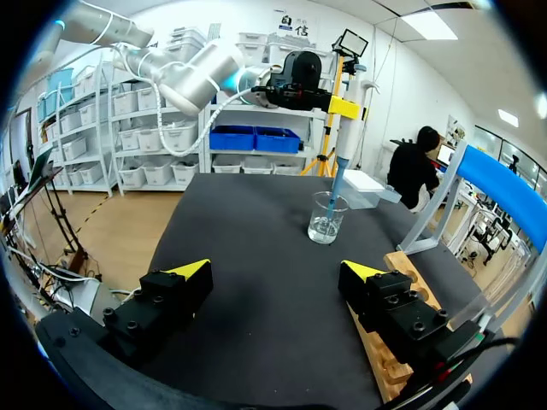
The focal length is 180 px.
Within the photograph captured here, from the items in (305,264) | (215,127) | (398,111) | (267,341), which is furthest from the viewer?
(398,111)

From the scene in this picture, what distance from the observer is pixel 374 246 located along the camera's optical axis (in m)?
0.331

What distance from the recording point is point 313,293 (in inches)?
9.22

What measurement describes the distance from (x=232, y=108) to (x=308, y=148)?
881 millimetres

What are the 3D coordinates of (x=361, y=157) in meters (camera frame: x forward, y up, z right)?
(2.444, 0.633, 1.267)

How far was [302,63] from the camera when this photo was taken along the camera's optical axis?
22.8 cm

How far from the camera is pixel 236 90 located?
1.149 ft

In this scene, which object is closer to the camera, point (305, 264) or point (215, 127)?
point (305, 264)

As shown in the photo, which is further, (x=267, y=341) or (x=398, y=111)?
(x=398, y=111)

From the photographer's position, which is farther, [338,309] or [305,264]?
[305,264]

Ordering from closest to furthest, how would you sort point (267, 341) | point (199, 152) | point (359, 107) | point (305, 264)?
point (267, 341) < point (359, 107) < point (305, 264) < point (199, 152)

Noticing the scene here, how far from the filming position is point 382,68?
176.6cm

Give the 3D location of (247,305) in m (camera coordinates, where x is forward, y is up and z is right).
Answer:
(0.207, -0.140, -0.039)

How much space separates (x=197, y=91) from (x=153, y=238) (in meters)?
1.398

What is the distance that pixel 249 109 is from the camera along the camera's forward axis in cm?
147.6

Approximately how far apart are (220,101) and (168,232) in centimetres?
151.2

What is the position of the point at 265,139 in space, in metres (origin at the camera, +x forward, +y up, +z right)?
(1.577, 0.547, -0.108)

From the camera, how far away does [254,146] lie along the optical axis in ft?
5.491

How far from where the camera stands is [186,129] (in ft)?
4.491

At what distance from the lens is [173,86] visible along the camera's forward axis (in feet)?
0.820

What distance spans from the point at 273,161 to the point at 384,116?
183.6 cm

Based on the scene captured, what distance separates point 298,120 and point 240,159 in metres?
0.880

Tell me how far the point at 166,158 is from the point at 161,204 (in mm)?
573
